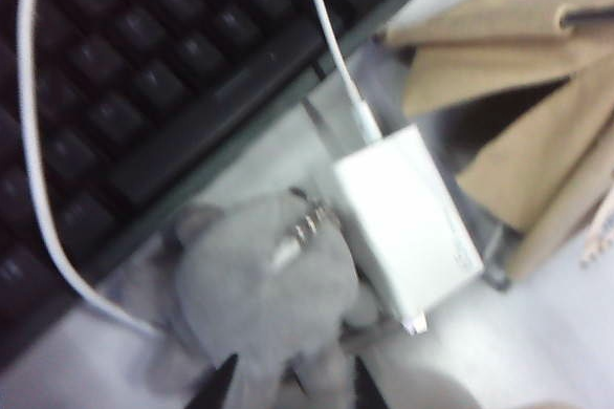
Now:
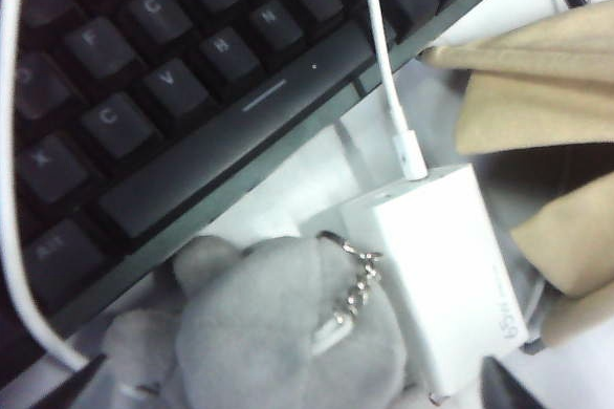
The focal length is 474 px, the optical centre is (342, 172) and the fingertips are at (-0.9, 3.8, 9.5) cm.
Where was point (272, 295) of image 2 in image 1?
[240, 231]
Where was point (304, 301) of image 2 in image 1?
[265, 233]
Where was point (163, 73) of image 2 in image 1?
[147, 73]
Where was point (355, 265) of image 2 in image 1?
[308, 207]
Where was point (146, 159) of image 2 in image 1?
[140, 143]
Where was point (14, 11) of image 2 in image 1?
[30, 36]
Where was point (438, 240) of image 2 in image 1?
[392, 190]
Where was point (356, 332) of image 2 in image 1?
[307, 253]
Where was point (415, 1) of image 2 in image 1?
out of view
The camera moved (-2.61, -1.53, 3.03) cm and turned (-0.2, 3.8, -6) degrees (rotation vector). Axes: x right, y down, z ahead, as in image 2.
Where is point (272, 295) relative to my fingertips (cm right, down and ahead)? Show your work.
Same point in image 1: (240, 231)
Lens distortion: small
Without the rotation = (240, 231) rotated by (0.2, -3.8, 6) degrees = (201, 217)
Disparity in y = 217 − 295 = -78 px
Pixels from centre = 217 − 172 = 45 px
Depth = (focal length × move down − pixels from centre × move ahead) ÷ disparity = (474 × (-1.53) − 45 × 3.03) ÷ (-78) = (-725.22 − 136.35) ÷ (-78) = -861.57 ÷ (-78) = 11.0 cm
Right of the camera = (x − centre x) × depth ÷ focal length = (272 − 342) × 11.0 ÷ 474 = -1.6 cm
Down from the camera = (y − centre y) × depth ÷ focal length = (295 − 172) × 11.0 ÷ 474 = 2.9 cm
Offset = (right, down, depth) − fingertips = (-1.6, 2.9, 11.0) − (-0.9, 3.8, 9.5) = (-0.7, -0.9, 1.5) cm
Between the fingers? no
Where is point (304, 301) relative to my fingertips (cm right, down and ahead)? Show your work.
Same point in image 1: (265, 233)
Lens distortion: small
Without the rotation = (265, 233) rotated by (0.2, -3.8, 6) degrees = (226, 222)
Disparity in y = 222 − 301 = -79 px
Pixels from centre = 222 − 172 = 50 px
Depth = (focal length × move down − pixels from centre × move ahead) ÷ disparity = (474 × (-1.53) − 50 × 3.03) ÷ (-79) = (-725.22 − 151.5) ÷ (-79) = -876.72 ÷ (-79) = 11.1 cm
Right of the camera = (x − centre x) × depth ÷ focal length = (304 − 342) × 11.1 ÷ 474 = -0.9 cm
Down from the camera = (y − centre y) × depth ÷ focal length = (301 − 172) × 11.1 ÷ 474 = 3.0 cm
Offset = (right, down, depth) − fingertips = (-0.9, 3.0, 11.1) − (-0.9, 3.8, 9.5) = (0.0, -0.8, 1.6) cm
Between the fingers? no
